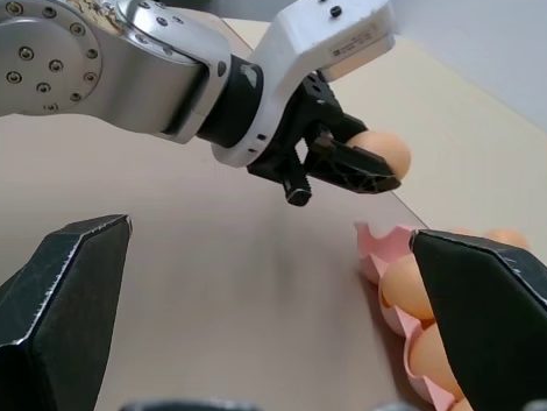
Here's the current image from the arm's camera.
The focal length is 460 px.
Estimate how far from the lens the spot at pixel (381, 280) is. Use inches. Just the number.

11.6

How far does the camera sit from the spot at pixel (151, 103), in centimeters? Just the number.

22.0

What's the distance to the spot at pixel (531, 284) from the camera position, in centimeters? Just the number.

7.1

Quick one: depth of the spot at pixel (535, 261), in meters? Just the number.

0.076

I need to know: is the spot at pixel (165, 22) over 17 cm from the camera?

yes

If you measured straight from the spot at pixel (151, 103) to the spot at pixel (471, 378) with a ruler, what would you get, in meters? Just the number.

0.184

